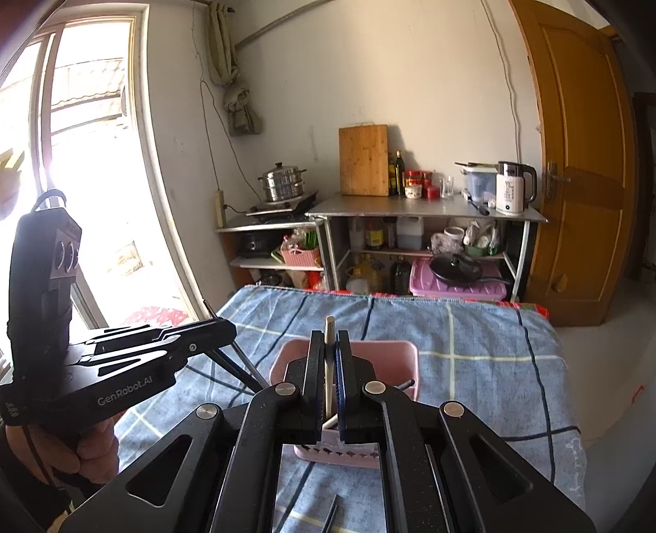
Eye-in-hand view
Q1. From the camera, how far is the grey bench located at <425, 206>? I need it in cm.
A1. Depth: 115.2 cm.

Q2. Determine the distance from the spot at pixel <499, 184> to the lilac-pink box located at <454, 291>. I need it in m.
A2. Close to 0.580 m.

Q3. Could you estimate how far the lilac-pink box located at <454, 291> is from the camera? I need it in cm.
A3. Estimated at 116.6 cm.

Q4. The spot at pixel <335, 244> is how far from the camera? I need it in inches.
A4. It's roughly 54.8 in from the lens.

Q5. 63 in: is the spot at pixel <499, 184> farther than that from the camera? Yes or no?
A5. no

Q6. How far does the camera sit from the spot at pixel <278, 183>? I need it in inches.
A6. About 54.1 in from the camera.

